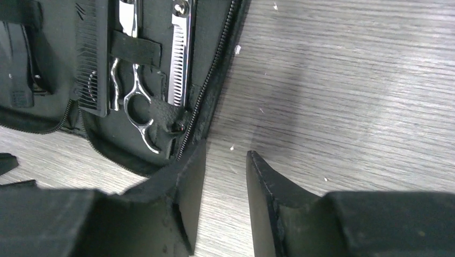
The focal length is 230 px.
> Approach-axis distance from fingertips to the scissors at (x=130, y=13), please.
5.9 cm
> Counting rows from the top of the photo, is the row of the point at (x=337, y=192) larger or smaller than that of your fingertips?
Larger
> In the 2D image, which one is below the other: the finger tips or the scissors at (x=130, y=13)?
The finger tips
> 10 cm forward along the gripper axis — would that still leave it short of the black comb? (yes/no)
No
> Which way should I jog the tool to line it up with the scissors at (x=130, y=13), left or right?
Left
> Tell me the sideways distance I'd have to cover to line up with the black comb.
8.4 cm to the left
